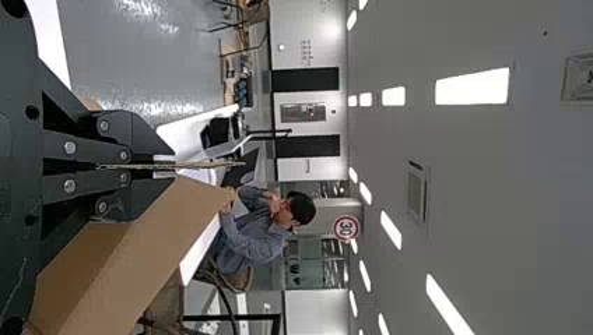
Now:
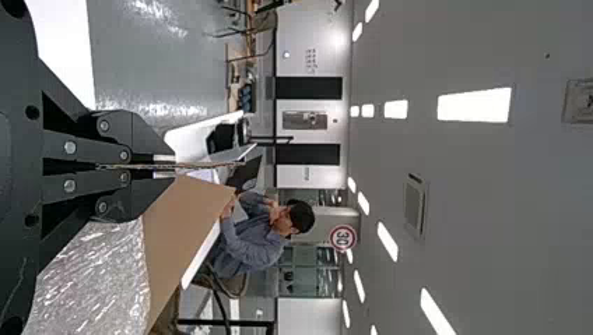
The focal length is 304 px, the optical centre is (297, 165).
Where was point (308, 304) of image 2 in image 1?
[315, 296]
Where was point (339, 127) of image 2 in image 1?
[338, 118]
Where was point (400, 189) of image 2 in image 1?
[402, 177]
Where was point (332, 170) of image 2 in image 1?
[332, 162]
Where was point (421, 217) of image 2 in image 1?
[423, 203]
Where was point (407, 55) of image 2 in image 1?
[403, 40]
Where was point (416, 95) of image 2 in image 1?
[412, 82]
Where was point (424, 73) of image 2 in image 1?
[420, 58]
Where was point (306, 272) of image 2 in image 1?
[312, 264]
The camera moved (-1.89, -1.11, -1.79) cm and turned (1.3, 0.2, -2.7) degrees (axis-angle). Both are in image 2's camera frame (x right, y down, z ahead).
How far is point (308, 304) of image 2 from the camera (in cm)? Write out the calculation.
In image 1: (315, 296)
Lens distortion: small
Without the rotation = (315, 296) rotated by (-1.3, -0.2, 2.7) degrees = (308, 305)
Disparity in y = 305 - 304 = 1 px, too small to triangulate
Depth ~ 1081.6 cm
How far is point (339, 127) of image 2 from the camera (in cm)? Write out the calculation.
In image 1: (338, 118)
Lens distortion: small
Without the rotation = (338, 118) rotated by (-1.3, -0.2, 2.7) degrees = (339, 127)
Disparity in x = 339 - 339 = 0 px, too small to triangulate
Depth ~ 1011.0 cm
